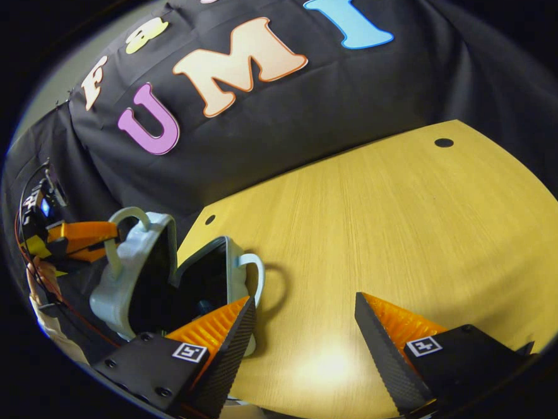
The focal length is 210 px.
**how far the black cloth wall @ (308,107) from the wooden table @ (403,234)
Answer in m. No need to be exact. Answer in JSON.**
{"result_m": 0.49}

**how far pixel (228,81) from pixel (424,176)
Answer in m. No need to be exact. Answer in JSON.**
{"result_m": 0.65}

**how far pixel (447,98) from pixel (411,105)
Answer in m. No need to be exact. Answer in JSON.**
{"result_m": 0.18}

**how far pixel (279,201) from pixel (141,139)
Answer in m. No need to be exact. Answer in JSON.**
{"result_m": 0.68}

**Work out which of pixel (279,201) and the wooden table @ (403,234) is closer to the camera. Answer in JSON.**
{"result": "wooden table @ (403,234)"}

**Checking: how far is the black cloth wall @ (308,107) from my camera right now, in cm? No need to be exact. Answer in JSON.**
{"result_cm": 55}

